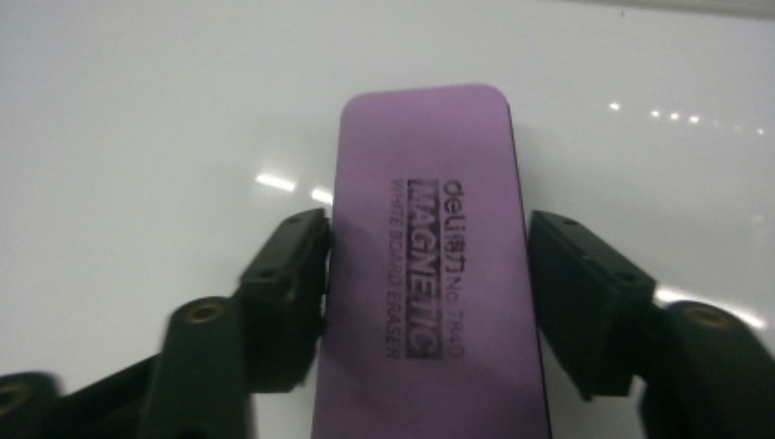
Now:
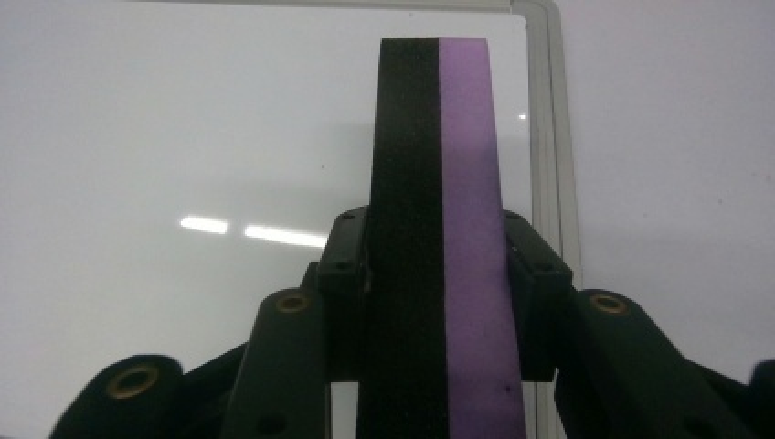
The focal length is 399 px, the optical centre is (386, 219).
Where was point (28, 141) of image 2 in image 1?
[132, 140]
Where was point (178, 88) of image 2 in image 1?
[304, 90]
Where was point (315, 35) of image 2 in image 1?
[483, 33]
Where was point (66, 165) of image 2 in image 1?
[170, 177]
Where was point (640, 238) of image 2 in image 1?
out of view
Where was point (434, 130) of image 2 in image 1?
moved
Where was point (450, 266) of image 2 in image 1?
moved
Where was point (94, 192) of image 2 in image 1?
[198, 220]
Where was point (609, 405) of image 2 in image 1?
on the gripper
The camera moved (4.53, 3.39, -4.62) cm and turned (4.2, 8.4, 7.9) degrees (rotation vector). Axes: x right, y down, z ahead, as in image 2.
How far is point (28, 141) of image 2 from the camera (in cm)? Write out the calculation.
Match in image 1: (132, 140)
Lens distortion: small
With the camera's turn undone = (132, 140) rotated by (-4.2, -8.4, -7.9) degrees = (36, 206)
Shift in y = 206 - 141 = 65 px
Pixels from centre = 206 - 219 = -13 px
Depth = (focal length * move down - pixels from centre * move ahead) / shift = (399 * 3.39 - (-13) * (-4.62)) / 65 = (1352.61 - 60.06) / 65 = 1292.55 / 65 = 19.9 cm
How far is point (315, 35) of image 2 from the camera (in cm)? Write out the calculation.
Match in image 1: (483, 33)
Lens distortion: small
With the camera's turn undone = (483, 33) rotated by (-4.2, -8.4, -7.9) degrees = (398, 64)
Shift in x = 398 - 315 = 83 px
Pixels from centre = 398 - 386 = 12 px
Depth = (focal length * move right - pixels from centre * move ahead) / shift = (399 * 4.53 - 12 * (-4.62)) / 83 = (1807.47 - (-55.44)) / 83 = 1862.91 / 83 = 22.4 cm
